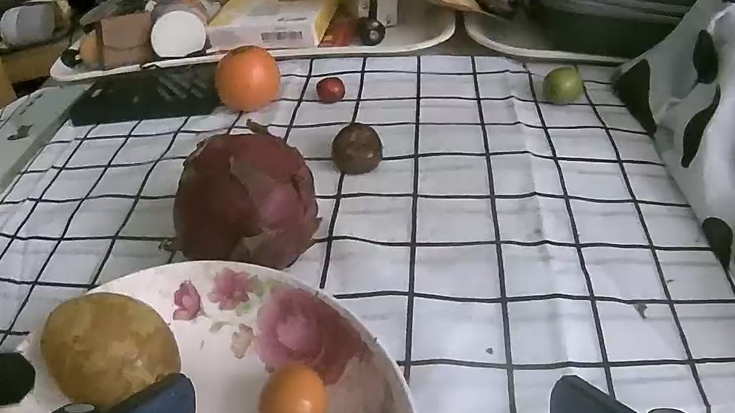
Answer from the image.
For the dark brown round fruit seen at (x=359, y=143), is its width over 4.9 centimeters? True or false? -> False
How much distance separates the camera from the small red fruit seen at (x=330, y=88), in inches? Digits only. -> 16
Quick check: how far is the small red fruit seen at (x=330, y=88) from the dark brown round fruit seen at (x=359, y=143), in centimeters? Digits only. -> 9
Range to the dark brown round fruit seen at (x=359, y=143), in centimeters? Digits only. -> 34
